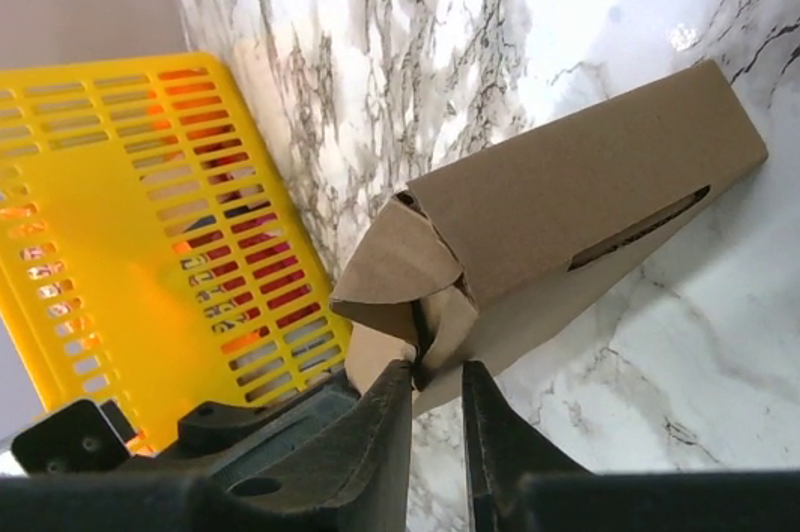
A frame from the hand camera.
So is the box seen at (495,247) left of the fingers, or right of them?
(A) left (B) right
(B) right
If I'm looking through this camera, how far away is the box?
(A) 54 millimetres (B) 107 millimetres
(B) 107 millimetres
